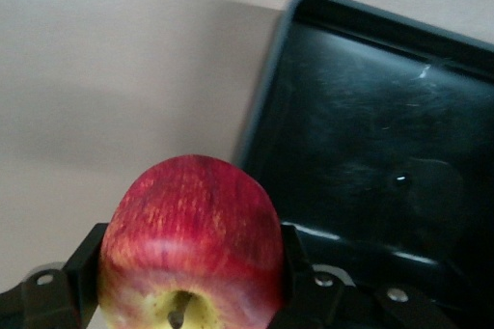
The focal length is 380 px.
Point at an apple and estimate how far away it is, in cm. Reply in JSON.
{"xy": [190, 268], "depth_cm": 11.3}
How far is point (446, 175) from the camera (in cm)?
33.0
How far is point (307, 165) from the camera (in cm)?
33.2
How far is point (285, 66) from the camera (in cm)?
31.1
